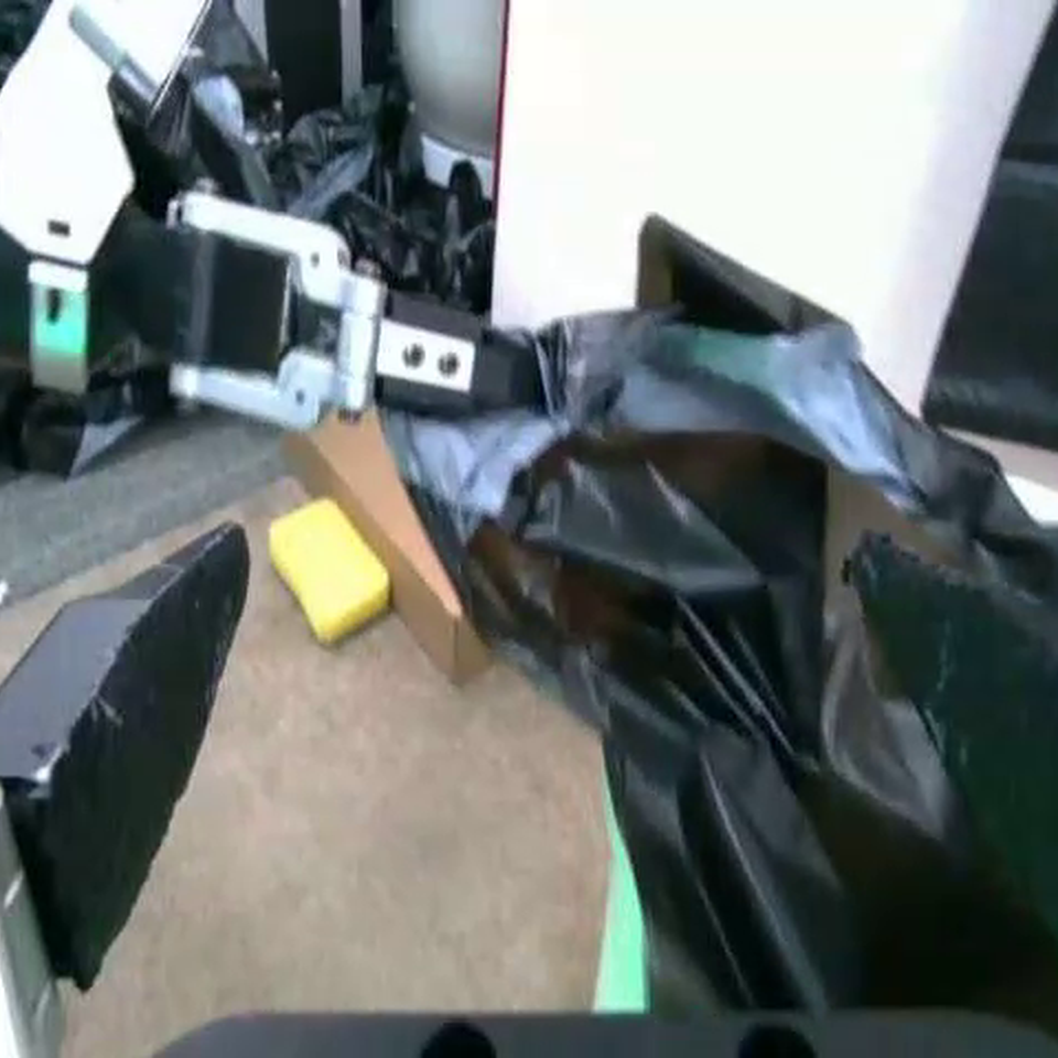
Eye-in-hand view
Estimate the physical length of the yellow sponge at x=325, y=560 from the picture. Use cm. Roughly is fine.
It comes to about 11 cm.
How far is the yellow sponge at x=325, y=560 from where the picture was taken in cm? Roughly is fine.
That's 62 cm.
